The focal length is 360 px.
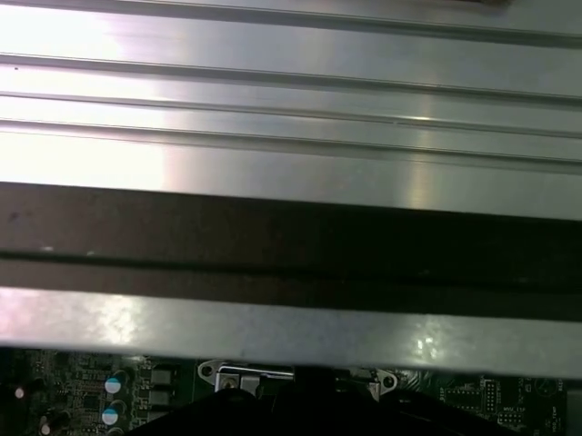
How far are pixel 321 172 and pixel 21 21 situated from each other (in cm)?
19.8

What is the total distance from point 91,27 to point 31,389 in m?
0.205

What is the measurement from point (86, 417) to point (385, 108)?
0.241 metres

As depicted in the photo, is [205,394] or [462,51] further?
[462,51]

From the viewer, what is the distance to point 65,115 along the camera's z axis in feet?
0.685

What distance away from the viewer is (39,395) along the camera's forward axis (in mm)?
185

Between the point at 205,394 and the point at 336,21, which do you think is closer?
the point at 205,394

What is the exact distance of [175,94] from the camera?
21.6 centimetres

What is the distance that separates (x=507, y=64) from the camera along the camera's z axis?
0.225m

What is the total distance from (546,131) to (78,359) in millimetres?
302

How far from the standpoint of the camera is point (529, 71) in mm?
224

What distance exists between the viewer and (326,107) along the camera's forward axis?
0.221 meters

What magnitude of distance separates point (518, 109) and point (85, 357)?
29.0 centimetres

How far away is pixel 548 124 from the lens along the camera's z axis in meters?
0.222

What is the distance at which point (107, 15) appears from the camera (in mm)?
214

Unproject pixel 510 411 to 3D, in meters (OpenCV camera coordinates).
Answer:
(0.118, 0.101, 0.190)

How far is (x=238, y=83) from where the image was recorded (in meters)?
0.221

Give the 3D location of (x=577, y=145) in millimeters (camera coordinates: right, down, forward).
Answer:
(180, -48, 222)

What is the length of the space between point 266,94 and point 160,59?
6.7 cm

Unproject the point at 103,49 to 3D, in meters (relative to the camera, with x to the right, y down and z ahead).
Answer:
(-0.111, -0.103, 0.212)

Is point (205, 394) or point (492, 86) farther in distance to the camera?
point (492, 86)
